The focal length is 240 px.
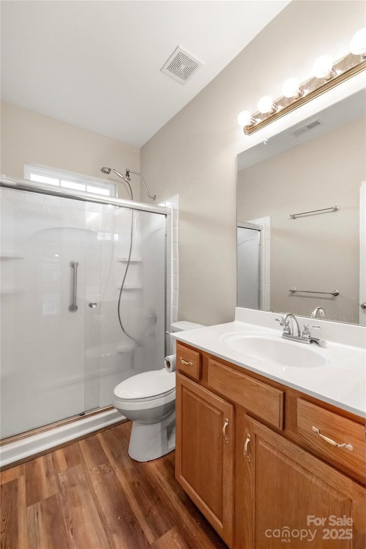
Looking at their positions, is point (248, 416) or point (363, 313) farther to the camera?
point (363, 313)

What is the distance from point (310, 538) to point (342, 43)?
1.85 m

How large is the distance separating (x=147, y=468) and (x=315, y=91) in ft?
7.29

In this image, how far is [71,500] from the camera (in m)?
1.25

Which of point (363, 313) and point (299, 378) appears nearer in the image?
point (299, 378)

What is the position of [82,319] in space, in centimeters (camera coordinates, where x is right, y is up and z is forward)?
(-79, -36, 192)

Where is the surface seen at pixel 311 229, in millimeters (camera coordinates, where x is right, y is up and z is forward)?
(641, 227, 1211)

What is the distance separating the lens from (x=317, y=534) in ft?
2.16

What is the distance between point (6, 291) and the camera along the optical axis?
164 cm

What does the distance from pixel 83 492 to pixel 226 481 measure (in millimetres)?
865

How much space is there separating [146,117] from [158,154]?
0.33 meters

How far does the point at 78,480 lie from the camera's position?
137 centimetres

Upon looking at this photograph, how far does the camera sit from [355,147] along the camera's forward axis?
3.43 feet

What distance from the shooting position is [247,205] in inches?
59.9

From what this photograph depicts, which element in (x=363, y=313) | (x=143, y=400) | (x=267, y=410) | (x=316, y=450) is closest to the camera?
(x=316, y=450)

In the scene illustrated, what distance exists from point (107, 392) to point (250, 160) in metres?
2.04

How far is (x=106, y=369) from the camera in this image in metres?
2.02

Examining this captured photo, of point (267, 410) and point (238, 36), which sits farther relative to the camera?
point (238, 36)

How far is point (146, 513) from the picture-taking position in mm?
1183

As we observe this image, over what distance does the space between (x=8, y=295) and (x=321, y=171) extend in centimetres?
201

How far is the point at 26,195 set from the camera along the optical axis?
1666 mm

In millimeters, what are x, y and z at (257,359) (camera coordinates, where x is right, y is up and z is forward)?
(279, -317, 906)

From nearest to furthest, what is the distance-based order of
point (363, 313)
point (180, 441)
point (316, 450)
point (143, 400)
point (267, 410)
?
point (316, 450), point (267, 410), point (363, 313), point (180, 441), point (143, 400)
